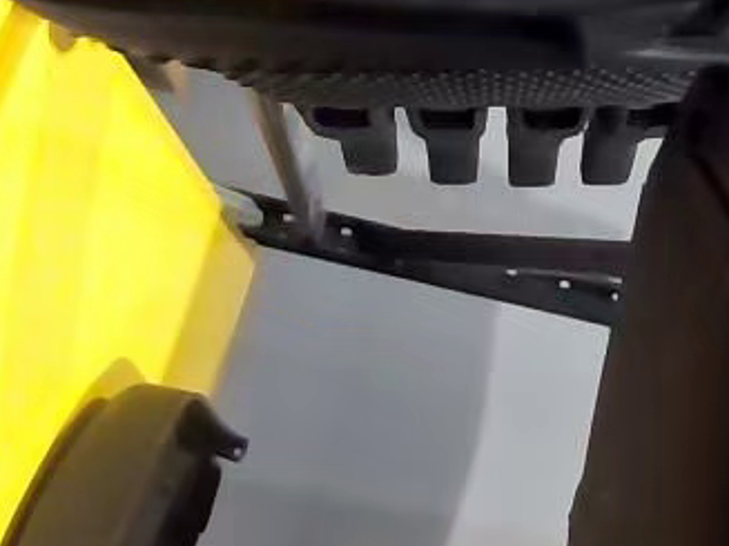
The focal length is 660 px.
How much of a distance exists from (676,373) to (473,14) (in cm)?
3.6

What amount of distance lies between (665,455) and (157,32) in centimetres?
5.9

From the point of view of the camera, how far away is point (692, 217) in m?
0.054

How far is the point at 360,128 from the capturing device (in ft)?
0.386

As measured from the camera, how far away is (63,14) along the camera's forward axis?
59 mm

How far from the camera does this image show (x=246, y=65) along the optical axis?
7.0 cm

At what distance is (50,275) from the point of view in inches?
11.68

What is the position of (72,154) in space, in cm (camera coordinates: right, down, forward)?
(-11.2, -4.7, 28.8)

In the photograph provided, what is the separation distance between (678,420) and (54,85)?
25.9 cm

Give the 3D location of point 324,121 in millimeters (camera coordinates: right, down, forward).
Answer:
(-6, -25, 112)

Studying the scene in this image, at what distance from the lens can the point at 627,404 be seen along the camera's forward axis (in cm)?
6.5

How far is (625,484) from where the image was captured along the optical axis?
6.5 cm

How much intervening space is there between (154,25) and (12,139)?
21.1 centimetres

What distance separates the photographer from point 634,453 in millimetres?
64

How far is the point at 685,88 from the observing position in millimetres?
63

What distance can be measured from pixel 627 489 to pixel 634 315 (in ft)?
0.058

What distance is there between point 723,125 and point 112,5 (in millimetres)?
51

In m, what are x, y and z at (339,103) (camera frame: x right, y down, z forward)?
(-0.003, -0.022, 0.088)
